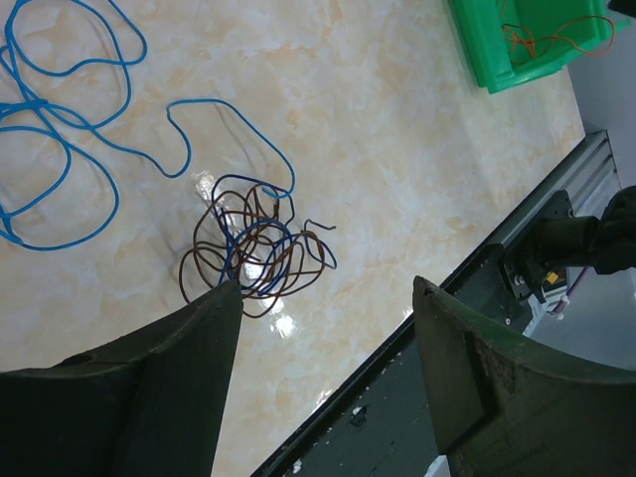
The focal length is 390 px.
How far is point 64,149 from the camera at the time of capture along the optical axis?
0.709ft

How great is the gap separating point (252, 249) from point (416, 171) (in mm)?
203

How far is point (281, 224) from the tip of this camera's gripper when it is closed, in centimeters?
14.7

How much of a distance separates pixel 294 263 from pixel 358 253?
65 mm

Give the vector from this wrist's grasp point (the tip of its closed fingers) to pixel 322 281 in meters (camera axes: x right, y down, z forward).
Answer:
(-0.001, 0.015, 0.165)

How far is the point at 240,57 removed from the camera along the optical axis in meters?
0.281

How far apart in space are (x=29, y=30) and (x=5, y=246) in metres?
0.118

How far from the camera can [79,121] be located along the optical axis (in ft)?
0.724

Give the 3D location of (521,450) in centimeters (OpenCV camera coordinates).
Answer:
(3.5, 3.7, 6.7)

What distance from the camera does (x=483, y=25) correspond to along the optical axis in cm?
40.0

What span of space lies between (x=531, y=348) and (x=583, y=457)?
30 millimetres

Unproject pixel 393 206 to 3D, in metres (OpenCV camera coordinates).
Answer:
(0.065, -0.031, 0.364)

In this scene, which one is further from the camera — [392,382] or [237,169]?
[392,382]

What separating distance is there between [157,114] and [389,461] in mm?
334

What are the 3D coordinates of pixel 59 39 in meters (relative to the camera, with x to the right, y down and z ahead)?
(-0.149, -0.113, 0.217)

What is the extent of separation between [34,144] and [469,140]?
401 mm

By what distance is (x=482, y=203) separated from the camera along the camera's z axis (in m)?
0.449

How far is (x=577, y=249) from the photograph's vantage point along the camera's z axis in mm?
449

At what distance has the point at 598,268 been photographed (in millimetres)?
434

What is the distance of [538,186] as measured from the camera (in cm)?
53.2

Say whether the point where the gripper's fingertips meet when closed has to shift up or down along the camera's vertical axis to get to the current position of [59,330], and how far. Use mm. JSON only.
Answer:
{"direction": "down", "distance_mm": 31}

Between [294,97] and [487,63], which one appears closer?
[294,97]

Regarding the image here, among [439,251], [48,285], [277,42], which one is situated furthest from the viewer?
[439,251]

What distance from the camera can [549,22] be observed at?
0.490 meters

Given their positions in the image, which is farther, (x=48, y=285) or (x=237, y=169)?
(x=237, y=169)

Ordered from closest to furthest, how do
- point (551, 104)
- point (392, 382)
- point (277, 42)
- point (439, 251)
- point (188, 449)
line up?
point (188, 449) → point (277, 42) → point (392, 382) → point (439, 251) → point (551, 104)

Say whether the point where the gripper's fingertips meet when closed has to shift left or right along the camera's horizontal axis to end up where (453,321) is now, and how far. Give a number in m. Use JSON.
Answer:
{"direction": "right", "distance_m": 0.033}
